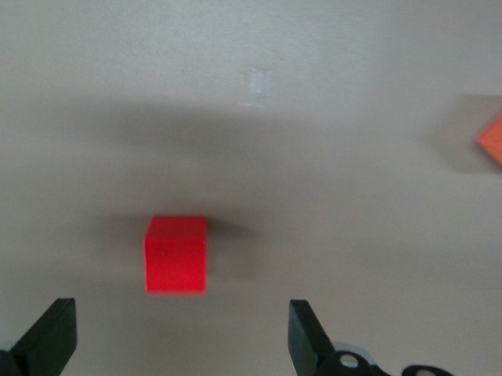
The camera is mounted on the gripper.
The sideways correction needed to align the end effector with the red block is 0.5 inches left.
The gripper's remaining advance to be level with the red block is 4.6 inches.
